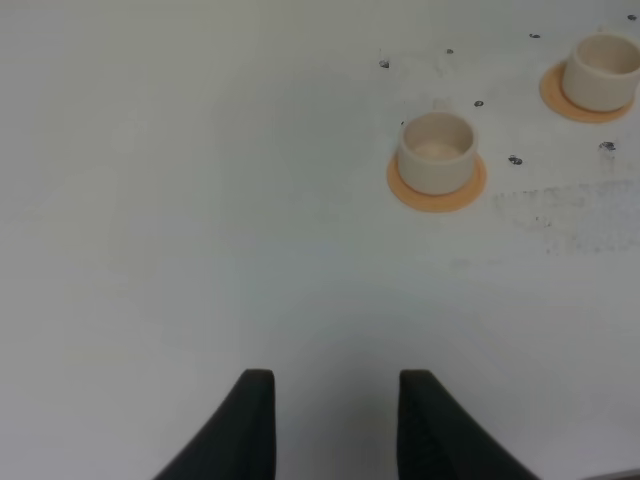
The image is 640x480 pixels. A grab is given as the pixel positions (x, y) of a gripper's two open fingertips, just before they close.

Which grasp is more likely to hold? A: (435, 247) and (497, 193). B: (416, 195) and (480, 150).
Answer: B

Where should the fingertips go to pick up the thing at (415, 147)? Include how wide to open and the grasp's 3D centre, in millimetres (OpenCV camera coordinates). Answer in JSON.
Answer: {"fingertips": [[382, 160], [489, 167]], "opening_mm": 77, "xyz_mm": [80, -58, 440]}

